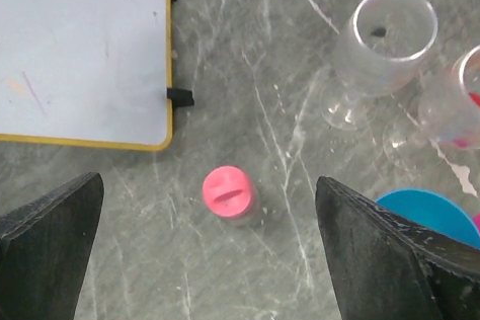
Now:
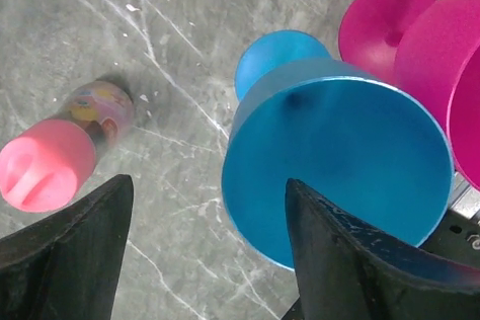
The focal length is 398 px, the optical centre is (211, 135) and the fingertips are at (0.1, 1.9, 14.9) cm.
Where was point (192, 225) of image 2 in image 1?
out of view
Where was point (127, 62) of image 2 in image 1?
[267, 183]
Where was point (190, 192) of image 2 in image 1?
[258, 296]
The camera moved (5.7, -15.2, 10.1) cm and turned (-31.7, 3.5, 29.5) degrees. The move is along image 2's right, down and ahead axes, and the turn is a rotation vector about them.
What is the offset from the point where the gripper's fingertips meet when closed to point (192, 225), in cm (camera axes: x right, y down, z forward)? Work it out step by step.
Same point in image 1: out of view, so can't triangulate
Depth by eye ≈ 34.8 cm
Right of the camera = (x - centre x) × depth / focal length = (192 - 211) × 34.8 / 398 = -1.7 cm
Down from the camera = (y - centre y) × depth / focal length = (225 - 135) × 34.8 / 398 = 7.9 cm
Offset = (right, down, depth) - fingertips = (-1.7, 7.9, 34.8) - (0.1, 1.9, 14.9) = (-1.8, 6.0, 19.9) cm
Between the fingers? no
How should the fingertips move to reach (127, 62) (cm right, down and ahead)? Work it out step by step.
Same point in image 1: (267, 183)
Lens distortion: small
With the camera's turn undone = (267, 183) rotated by (31.7, -3.5, -29.5) degrees = (205, -71)
Shift in y = -71 - 62 = -133 px
Pixels from centre = -71 - 135 = -206 px
Depth = (focal length × move down - pixels from centre × move ahead) / shift = (398 × (-15.2) - (-206) × 10.1) / (-133) = (-6049.6 - (-2080.6)) / (-133) = -3969 / (-133) = 29.8 cm
Right of the camera = (x - centre x) × depth / focal length = (127 - 211) × 29.8 / 398 = -6.3 cm
Down from the camera = (y - centre y) × depth / focal length = (62 - 135) × 29.8 / 398 = -5.5 cm
Offset = (right, down, depth) - fingertips = (-6.3, -5.5, 29.8) - (0.1, 1.9, 14.9) = (-6.4, -7.4, 14.9) cm
Between the fingers? no
